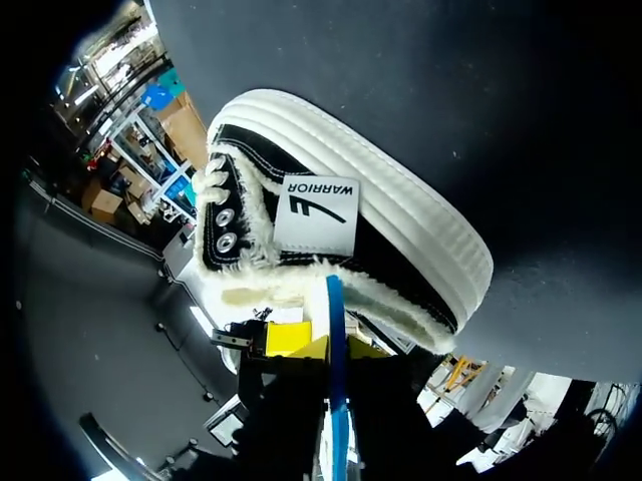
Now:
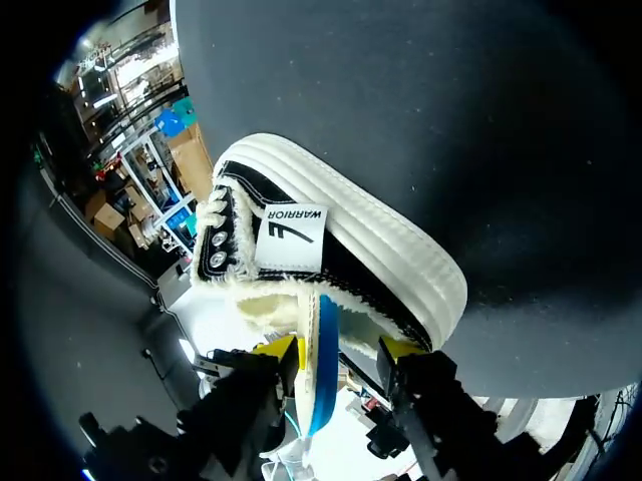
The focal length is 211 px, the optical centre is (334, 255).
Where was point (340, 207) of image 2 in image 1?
[367, 180]
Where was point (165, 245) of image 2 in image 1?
[166, 216]
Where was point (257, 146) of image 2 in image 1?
[259, 106]
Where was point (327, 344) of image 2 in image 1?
moved
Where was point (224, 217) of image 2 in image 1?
[227, 192]
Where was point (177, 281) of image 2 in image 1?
[181, 249]
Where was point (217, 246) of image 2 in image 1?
[223, 226]
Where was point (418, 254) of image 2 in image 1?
[453, 232]
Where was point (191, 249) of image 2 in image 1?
[193, 215]
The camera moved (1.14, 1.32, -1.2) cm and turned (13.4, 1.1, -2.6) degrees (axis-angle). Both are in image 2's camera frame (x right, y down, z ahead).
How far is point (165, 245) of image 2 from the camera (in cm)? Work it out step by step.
Match in image 1: (166, 216)
Lens distortion: too large to triangulate
Depth by eye: about 265.1 cm
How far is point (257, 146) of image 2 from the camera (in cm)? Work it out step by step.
Match in image 1: (259, 106)
Lens distortion: too large to triangulate
Depth by eye: about 13.9 cm
